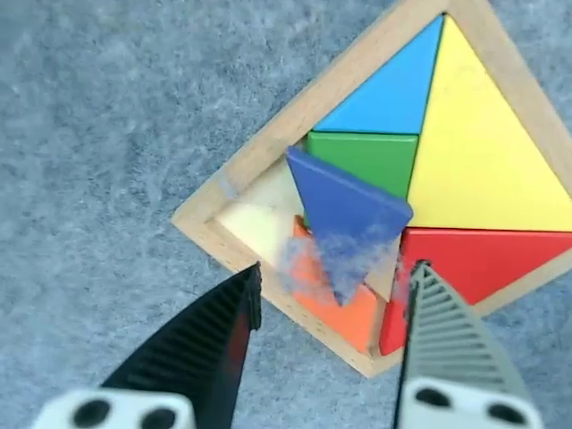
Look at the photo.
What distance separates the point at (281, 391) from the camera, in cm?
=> 20.5 cm
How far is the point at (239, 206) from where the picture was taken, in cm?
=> 14.9 cm
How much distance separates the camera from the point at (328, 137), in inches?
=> 5.0 in
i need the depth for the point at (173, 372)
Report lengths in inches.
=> 3.4 in
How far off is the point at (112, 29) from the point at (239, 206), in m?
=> 0.069 m
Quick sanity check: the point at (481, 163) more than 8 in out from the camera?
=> no
